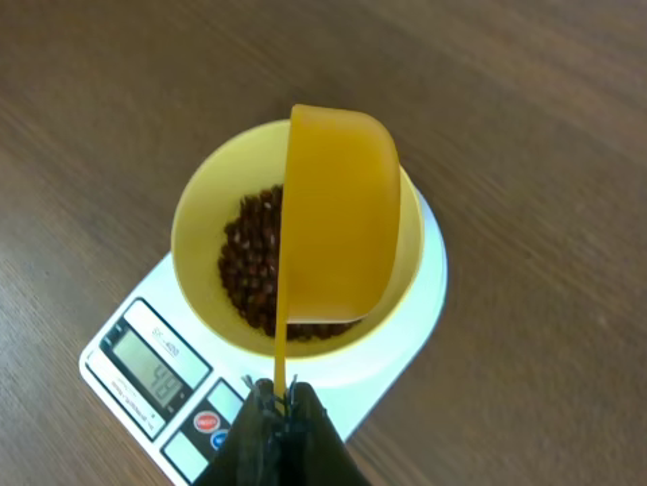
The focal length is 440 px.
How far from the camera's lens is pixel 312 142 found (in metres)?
0.109

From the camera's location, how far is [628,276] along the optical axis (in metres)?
0.278

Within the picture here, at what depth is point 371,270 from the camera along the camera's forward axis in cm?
10.8

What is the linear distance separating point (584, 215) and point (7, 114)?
0.444 m

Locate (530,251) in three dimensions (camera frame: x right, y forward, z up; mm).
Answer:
(129, 286, -5)

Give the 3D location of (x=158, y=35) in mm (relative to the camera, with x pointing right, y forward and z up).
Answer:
(-141, 360, 176)

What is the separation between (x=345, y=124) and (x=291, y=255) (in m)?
0.038

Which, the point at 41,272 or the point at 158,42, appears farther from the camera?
the point at 158,42

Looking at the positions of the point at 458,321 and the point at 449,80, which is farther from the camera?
the point at 449,80

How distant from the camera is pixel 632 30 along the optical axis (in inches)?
13.11

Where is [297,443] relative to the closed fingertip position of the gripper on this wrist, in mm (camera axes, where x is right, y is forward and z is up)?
(4, -25, 3)

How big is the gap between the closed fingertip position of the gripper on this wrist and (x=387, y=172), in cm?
6.0

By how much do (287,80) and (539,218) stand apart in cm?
20.5

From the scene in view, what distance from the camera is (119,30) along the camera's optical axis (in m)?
0.365

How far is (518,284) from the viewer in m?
0.280

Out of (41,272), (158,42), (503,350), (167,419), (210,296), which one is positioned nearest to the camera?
(210,296)

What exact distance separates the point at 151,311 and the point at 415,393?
0.546ft

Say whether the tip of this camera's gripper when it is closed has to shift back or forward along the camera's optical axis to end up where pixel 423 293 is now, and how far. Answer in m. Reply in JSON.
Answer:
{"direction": "forward", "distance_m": 0.147}

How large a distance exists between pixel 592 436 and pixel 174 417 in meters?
0.234

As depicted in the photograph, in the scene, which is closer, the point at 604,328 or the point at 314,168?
the point at 314,168

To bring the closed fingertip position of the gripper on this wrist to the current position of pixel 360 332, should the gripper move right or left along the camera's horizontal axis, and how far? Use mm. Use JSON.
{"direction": "right", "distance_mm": 24}

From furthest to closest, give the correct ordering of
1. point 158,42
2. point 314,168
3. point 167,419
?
point 158,42 → point 167,419 → point 314,168

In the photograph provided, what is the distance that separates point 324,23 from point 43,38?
0.822 ft

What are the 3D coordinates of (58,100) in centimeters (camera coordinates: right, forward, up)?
(-22.1, 34.5, 11.9)

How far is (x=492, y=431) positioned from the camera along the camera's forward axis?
254 millimetres

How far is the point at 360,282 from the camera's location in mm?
108

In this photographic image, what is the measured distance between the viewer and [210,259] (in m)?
0.238
